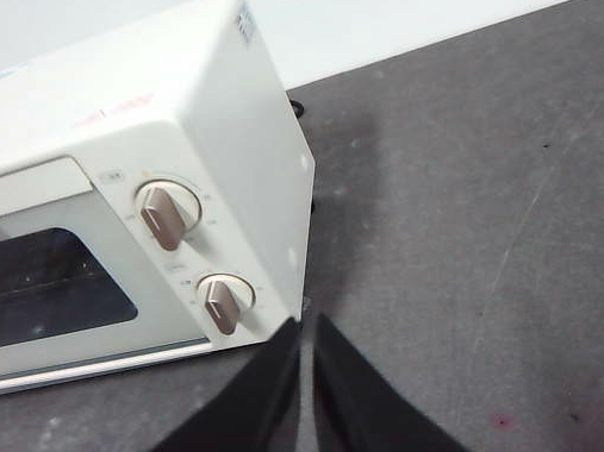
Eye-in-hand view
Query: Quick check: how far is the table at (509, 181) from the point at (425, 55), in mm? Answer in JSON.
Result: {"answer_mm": 295}
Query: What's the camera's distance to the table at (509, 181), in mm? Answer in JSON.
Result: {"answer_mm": 446}
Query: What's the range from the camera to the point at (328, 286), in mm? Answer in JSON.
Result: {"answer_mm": 429}
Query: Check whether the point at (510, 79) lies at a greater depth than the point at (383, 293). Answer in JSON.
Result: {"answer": true}
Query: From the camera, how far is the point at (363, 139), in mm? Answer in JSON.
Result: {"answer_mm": 576}
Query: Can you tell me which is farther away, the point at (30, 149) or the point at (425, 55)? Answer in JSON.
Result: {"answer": "point at (425, 55)"}
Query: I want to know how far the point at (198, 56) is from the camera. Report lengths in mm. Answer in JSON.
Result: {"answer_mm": 311}
